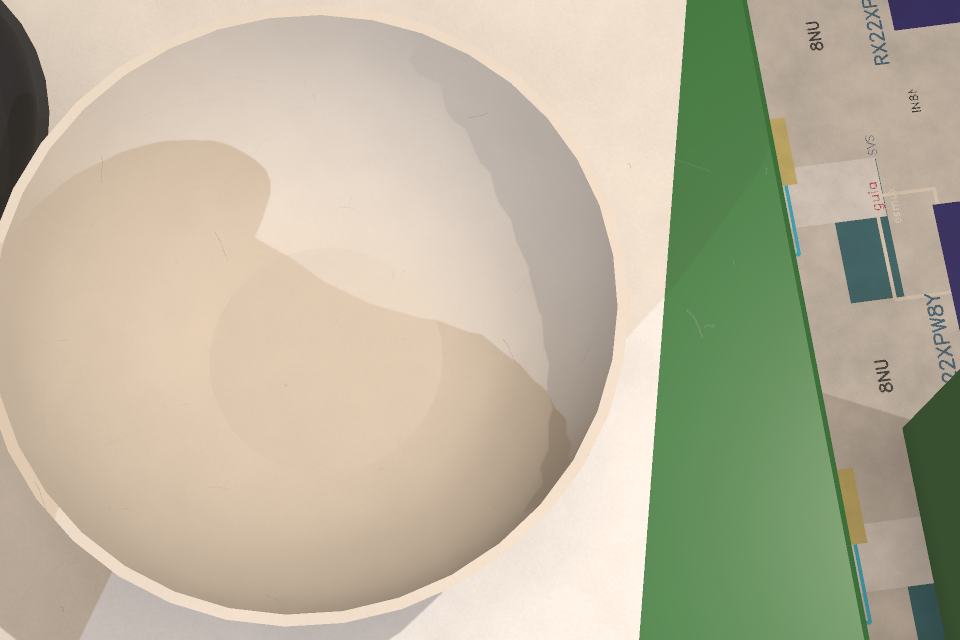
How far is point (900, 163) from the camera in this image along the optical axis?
1.442 metres

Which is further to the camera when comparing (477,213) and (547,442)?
(477,213)

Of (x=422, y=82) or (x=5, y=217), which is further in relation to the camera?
(x=422, y=82)

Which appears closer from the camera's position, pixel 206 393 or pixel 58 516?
pixel 58 516

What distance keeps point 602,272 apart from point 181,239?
132mm

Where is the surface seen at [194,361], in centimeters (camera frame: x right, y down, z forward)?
(-8.5, 1.2, 52.4)

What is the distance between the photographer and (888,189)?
4.709 ft

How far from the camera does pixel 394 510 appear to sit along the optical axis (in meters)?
0.504

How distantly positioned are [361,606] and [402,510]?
62mm

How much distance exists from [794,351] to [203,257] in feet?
0.594

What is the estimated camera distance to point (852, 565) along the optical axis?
510mm

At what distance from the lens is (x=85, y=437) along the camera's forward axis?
491 millimetres

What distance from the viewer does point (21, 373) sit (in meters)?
0.477

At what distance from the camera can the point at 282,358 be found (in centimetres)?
52.5

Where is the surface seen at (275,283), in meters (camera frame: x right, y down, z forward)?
(-0.062, -0.011, 0.531)

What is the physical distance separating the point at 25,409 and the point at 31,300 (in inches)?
1.30

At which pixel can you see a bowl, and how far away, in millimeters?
(307, 315), 528 millimeters

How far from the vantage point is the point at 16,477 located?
20.45 inches
